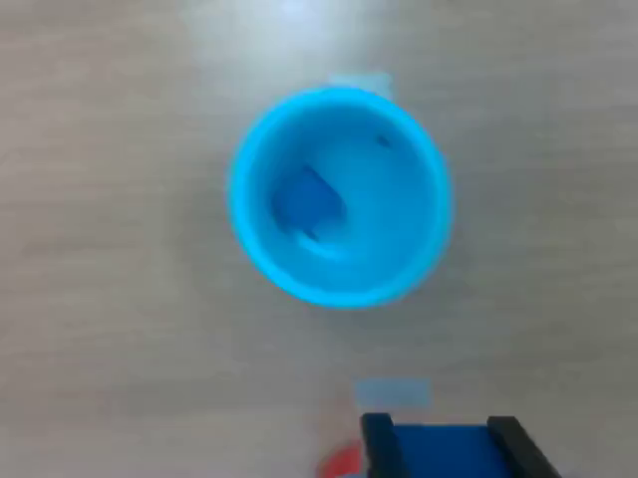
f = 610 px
### How far away from the viewer does the point at x=538, y=312 sit? (Unit: inches) Digits only.
13.7

### How far apart are the point at x=29, y=417 and the point at x=481, y=352 in real space, point to point? (Unit: inches) Digits only.
11.4

### Depth of the point at x=481, y=352 from the viewer? (Unit: inches) Digits only.
14.0

### Tell me how far it is between the point at x=538, y=312 and the point at x=176, y=327. (Unit: inches) Digits only.
8.4

### depth from camera for the point at x=159, y=205
(Unit: inches) Digits only.
14.3

### Is the point at x=578, y=381 at less than 20 inches from the camera? (yes/no)
Yes

### What's the distance from my viewpoint to the point at x=176, y=327? (Unit: inches) Digits only.
14.8

### Measure the straight-line distance from the point at x=578, y=381 to the point at x=159, y=205. (Unit: inches) Digits only.
10.4

